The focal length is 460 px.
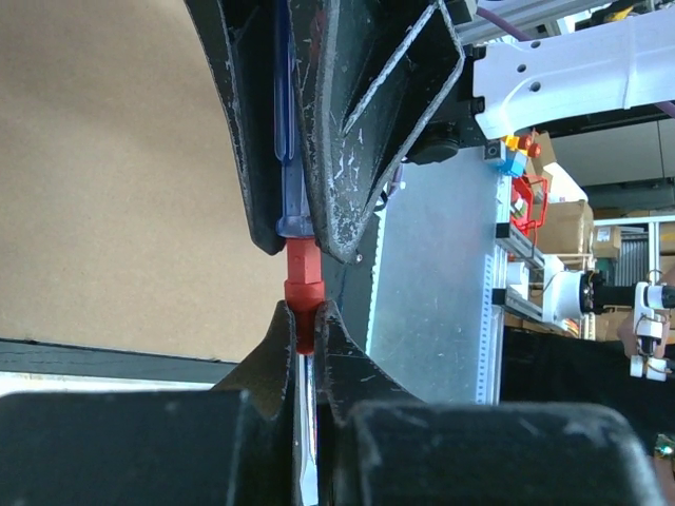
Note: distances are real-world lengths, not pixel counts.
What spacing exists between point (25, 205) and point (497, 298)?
775 mm

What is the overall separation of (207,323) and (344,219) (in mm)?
231

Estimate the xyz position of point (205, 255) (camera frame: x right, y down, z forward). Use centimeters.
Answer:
(-9.8, 0.2, 33.1)

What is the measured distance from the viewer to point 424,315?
0.628m

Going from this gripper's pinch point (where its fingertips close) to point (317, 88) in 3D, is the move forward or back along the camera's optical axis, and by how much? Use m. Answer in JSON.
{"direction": "back", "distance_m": 0.032}

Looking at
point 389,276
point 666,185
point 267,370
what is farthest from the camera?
point 666,185

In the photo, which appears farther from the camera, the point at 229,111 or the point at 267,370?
the point at 229,111

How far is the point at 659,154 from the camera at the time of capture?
3204mm

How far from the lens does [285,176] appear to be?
0.451ft

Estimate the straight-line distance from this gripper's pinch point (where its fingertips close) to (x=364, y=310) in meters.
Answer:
0.364

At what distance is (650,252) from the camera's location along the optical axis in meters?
3.226

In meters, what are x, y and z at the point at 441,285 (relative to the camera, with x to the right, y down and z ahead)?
(0.150, 0.047, 0.673)

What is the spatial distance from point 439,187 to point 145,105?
473 mm

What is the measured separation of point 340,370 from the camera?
8.9cm

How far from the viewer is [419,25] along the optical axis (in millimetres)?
135

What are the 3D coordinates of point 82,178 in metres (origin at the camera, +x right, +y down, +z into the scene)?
(-0.151, -0.044, 0.261)

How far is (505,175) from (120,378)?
833 mm

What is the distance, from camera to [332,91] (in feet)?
0.405

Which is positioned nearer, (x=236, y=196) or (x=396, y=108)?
(x=396, y=108)

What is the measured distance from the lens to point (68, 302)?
0.826ft

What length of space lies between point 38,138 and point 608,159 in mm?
3790

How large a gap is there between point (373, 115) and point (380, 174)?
0.018 m

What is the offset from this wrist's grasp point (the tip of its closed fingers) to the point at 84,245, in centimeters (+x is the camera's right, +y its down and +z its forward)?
(-14.1, -2.4, 11.1)

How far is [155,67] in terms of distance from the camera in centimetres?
30.2

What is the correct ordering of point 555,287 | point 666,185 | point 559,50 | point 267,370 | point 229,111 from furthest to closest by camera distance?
point 666,185 > point 555,287 > point 559,50 > point 229,111 > point 267,370

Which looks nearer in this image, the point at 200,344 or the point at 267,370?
the point at 267,370

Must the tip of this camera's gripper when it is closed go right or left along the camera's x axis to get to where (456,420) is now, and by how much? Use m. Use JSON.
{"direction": "right", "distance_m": 0.018}
